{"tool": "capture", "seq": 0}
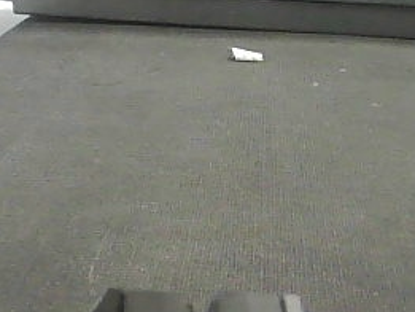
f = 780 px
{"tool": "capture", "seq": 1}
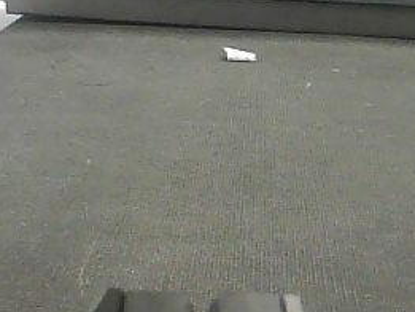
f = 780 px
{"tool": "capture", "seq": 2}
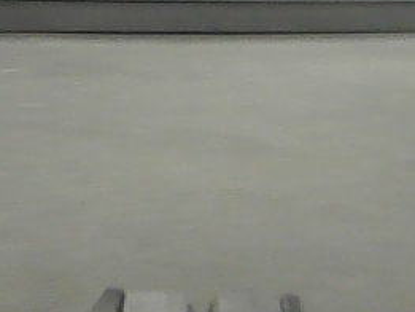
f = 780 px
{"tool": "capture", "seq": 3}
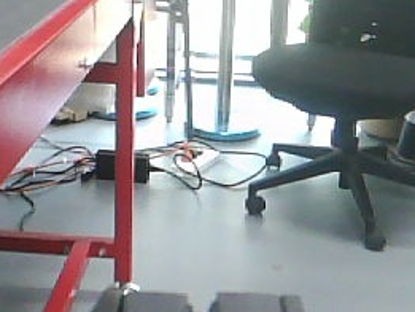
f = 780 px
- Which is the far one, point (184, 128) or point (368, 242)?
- Point (184, 128).
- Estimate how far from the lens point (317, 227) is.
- 2281 mm.
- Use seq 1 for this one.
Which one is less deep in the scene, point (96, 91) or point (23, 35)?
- Point (96, 91).
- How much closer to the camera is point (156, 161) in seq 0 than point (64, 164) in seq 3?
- 2064 mm.
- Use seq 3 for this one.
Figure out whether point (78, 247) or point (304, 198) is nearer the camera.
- Point (78, 247).
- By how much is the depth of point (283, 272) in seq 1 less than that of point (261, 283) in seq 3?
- 1521 mm.
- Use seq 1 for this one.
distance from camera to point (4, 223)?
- 459 mm.
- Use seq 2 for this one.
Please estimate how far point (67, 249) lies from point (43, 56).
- 379 mm.
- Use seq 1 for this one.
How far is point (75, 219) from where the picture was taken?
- 470 mm.
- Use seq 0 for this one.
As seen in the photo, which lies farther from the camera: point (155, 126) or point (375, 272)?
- Point (155, 126).
